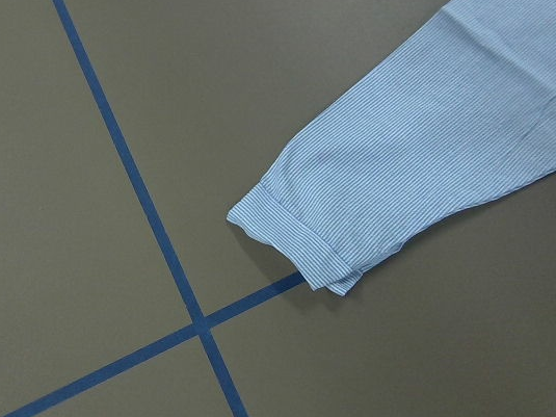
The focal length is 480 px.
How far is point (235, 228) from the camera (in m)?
0.410
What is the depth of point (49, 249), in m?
0.414
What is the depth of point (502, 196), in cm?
40.1
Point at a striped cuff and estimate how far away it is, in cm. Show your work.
Position in the image: (263, 218)
Edge pixels: (242, 199), (345, 292)
Size in pixels = √((345 - 242)² + (292 - 199)²) = 139 px
Real size ≈ 11.2 cm
Depth = focal length · real size / size in pixels = 480 · 11.2 / 139 = 38.7 cm
